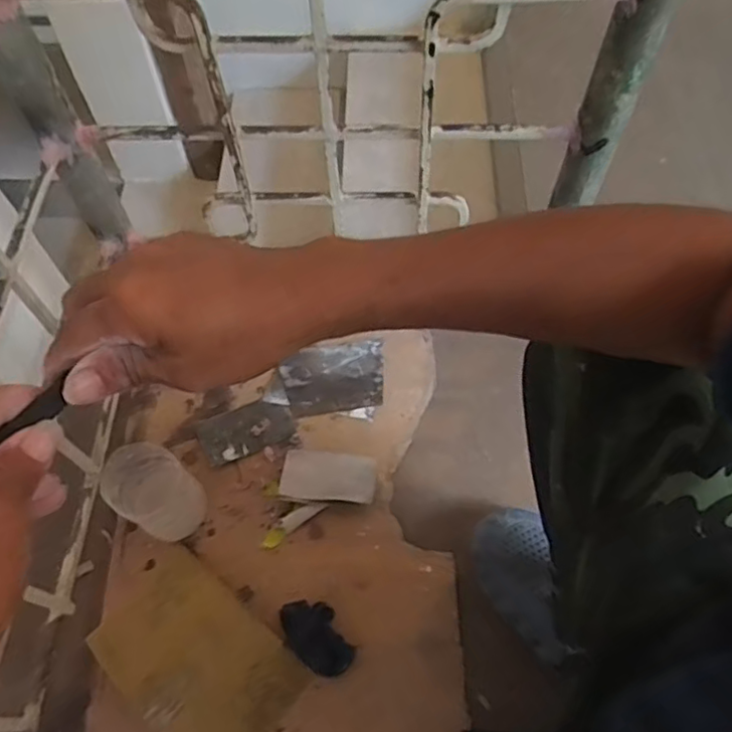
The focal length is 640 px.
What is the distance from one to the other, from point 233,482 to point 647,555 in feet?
1.721

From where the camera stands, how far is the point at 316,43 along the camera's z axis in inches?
22.15

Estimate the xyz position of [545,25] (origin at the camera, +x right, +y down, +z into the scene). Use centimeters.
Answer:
(28.5, -54.1, 101.4)

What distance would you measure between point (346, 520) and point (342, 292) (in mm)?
527

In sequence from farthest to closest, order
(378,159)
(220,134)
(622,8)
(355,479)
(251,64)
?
(251,64) → (378,159) → (355,479) → (220,134) → (622,8)

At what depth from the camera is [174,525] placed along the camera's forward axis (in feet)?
2.405

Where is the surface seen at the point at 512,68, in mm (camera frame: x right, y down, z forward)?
(258, -523, 1123)

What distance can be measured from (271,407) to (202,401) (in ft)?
0.300

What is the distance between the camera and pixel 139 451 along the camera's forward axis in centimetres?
70.1

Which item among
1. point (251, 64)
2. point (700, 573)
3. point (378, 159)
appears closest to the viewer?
point (700, 573)

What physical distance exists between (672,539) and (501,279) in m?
0.212

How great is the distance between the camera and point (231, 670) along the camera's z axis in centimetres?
68.0

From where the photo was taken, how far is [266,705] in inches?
26.42

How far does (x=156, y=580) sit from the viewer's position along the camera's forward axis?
0.735 m

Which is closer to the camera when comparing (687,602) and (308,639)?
(687,602)

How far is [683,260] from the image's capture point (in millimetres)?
307

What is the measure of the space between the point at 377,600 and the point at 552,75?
33.08 inches

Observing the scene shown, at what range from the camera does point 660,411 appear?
0.376 metres

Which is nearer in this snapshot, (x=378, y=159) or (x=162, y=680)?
(x=162, y=680)

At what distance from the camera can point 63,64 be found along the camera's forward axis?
143.4 centimetres

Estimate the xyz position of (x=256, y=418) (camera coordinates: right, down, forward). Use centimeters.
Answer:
(-14.1, 6.8, 82.5)

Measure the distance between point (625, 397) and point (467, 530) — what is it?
410 millimetres

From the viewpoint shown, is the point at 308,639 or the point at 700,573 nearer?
the point at 700,573
